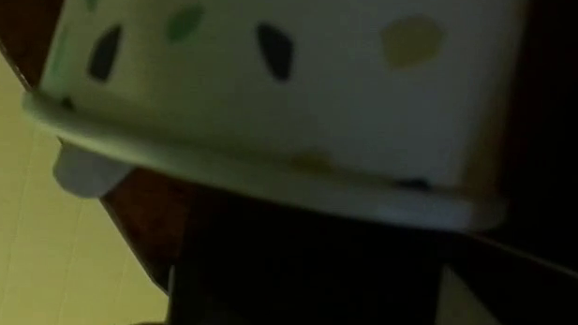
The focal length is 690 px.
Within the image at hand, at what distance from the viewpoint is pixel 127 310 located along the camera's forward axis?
37.35 inches

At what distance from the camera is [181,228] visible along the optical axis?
1.628ft

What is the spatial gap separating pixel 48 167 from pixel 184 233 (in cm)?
42.6

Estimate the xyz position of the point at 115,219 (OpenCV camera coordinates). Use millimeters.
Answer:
(-126, 41, 486)

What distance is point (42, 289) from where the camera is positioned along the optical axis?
875 mm

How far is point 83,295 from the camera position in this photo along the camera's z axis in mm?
909

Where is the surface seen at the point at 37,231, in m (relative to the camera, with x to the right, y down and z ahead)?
(-0.326, 0.089, 0.856)

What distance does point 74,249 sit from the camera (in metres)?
0.889

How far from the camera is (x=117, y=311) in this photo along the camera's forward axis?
0.942 m

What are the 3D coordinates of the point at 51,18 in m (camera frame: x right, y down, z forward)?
(-0.152, -0.092, 0.430)

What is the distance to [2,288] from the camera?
84.5 cm

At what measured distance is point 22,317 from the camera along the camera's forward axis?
0.868 meters

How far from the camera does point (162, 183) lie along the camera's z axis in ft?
1.596
